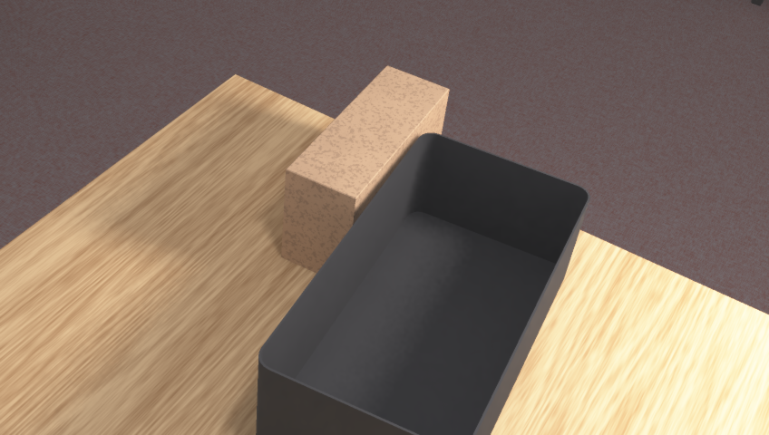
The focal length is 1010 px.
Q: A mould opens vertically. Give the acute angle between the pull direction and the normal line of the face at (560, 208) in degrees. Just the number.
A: 90
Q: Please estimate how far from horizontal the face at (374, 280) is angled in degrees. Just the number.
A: 0
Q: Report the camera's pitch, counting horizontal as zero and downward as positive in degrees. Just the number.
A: 42
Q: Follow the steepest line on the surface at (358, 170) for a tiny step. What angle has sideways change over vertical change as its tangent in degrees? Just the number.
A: 90
